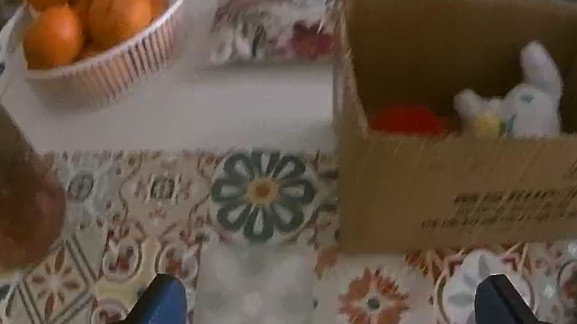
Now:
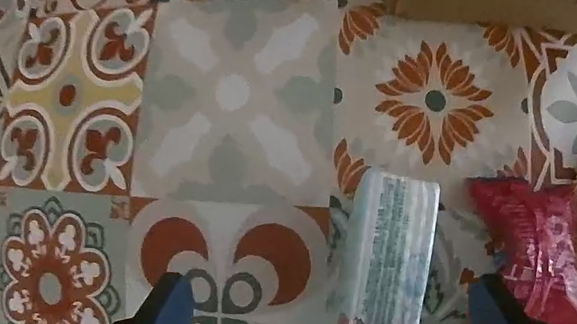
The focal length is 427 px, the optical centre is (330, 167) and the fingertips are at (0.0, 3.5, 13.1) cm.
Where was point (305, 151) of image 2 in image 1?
out of view
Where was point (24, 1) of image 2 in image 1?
[102, 221]
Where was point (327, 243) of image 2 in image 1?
out of view
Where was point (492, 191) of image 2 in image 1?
out of view
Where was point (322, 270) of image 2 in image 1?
out of view
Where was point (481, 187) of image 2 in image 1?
out of view
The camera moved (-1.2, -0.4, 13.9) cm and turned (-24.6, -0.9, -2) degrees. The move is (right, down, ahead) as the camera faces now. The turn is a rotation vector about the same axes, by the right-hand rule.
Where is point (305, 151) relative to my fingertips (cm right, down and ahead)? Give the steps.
Match in image 1: out of view, so can't triangulate
Depth by eye ≈ 18.7 cm
Right of the camera = (x - centre x) · depth / focal length = (305 - 330) · 18.7 / 427 = -1.1 cm
Down from the camera = (y - centre y) · depth / focal length = (151 - 167) · 18.7 / 427 = -0.7 cm
Offset = (right, down, depth) - fingertips = (-1.1, -0.7, 18.7) - (0.0, 3.5, 13.1) = (-1.1, -4.2, 5.6) cm
Would closing now pinch that exact spot? no
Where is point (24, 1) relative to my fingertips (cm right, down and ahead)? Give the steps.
Match in image 1: (102, 221)
Lens distortion: too large to triangulate
Depth by eye ≈ 20.1 cm
Right of the camera ≈ -19.1 cm
Down from the camera ≈ -10.3 cm
Offset = (right, down, depth) - fingertips = (-19.1, -10.3, 20.1) - (0.0, 3.5, 13.1) = (-19.1, -13.8, 7.0) cm
Would closing now pinch that exact spot? no
